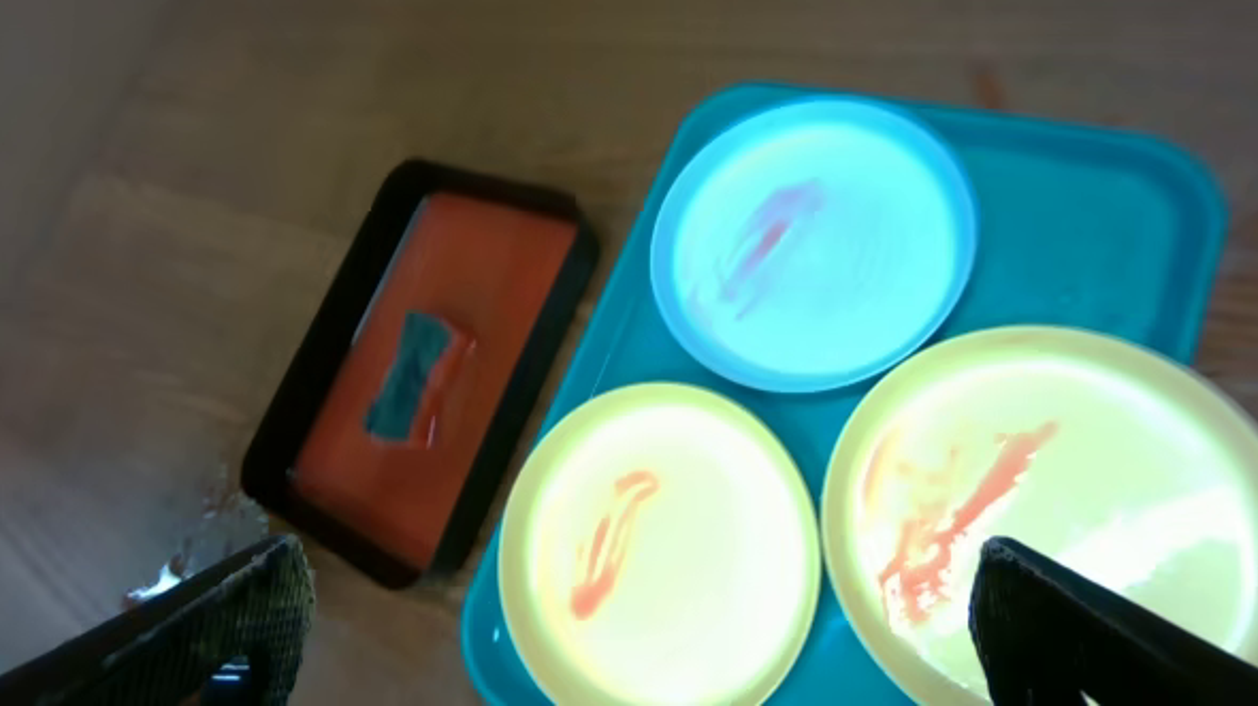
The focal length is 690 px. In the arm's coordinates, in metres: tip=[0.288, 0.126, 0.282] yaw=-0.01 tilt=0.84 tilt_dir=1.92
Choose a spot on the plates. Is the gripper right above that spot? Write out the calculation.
Plates: pixel (1050, 504)
Spot straight below the gripper: (847, 568)
Gap right in the image ≈ 0.095 m
Gap up in the image ≈ 0.028 m
Image right, in the arm's axes = (cos(yaw), sin(yaw)) = (cos(-0.01), sin(-0.01)) = (1.000, -0.010)
Image up, in the arm's axes = (-sin(yaw), cos(yaw)) = (0.010, 1.000)
Move = gap right · image right + gap up · image up = 0.095 · (1.000, -0.010) + 0.028 · (0.010, 1.000) = (0.095, 0.027) m
Goal = tip + move = (0.288, 0.126) + (0.095, 0.027) = (0.383, 0.153) m
Length of the move = √(0.095² + 0.027²) = 0.099 m
Lined up (within 0.02 m)? 0.099 ≥ 0.02, so no
